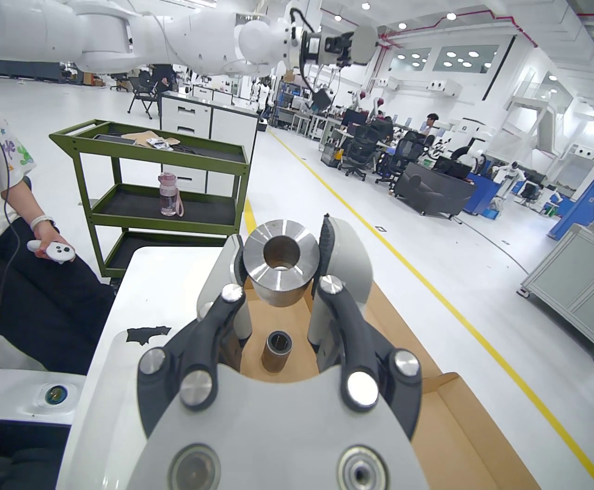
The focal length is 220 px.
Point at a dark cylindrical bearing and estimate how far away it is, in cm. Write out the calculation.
Location: (279, 344)
Edges: (269, 371), (283, 331)
Size in the image = √((283 - 269)² + (371 - 331)²) = 42 px
Real size ≈ 8.3 cm
Depth = focal length · real size / size in the image = 220 · 8.3 / 42 = 43.5 cm
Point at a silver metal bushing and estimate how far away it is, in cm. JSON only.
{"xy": [279, 276], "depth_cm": 10.6}
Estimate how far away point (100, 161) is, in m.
2.28
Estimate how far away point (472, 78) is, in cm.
475.9
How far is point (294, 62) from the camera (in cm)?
43.3
